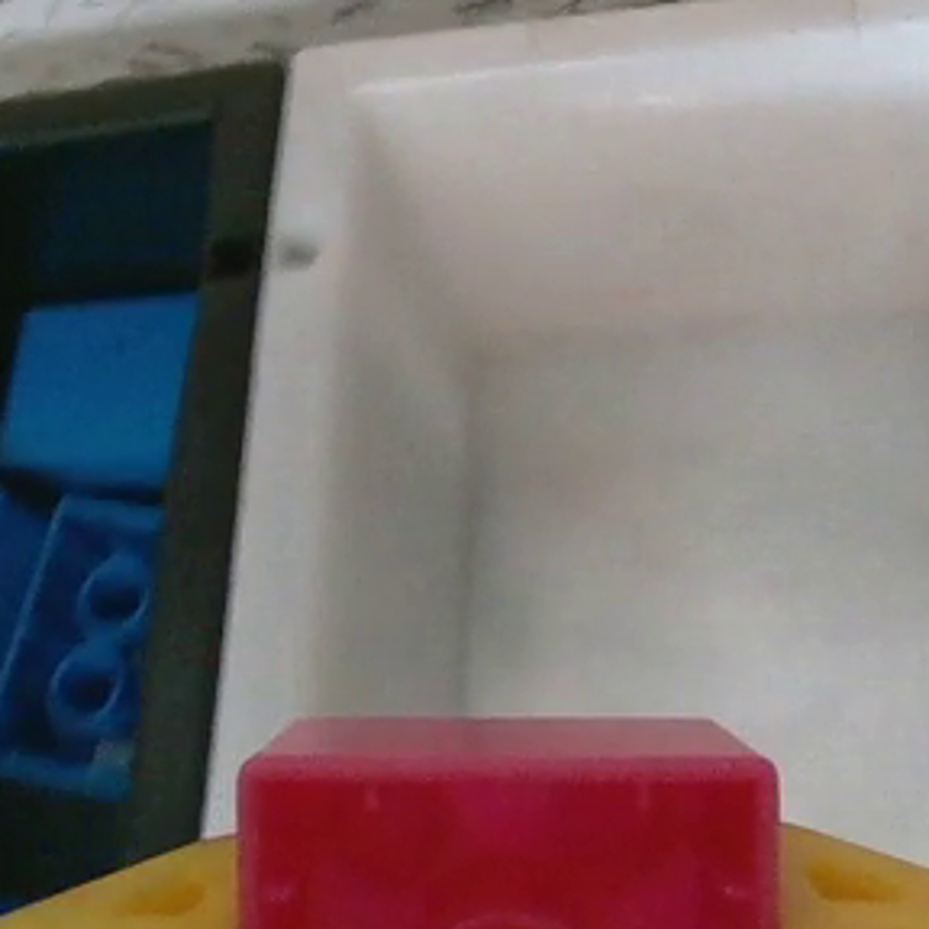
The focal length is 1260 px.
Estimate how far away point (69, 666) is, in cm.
21.7
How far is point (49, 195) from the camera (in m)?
0.209
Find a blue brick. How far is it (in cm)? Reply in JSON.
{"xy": [66, 704], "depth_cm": 21.4}
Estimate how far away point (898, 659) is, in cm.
20.8
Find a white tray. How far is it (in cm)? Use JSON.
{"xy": [769, 366], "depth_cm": 23.3}
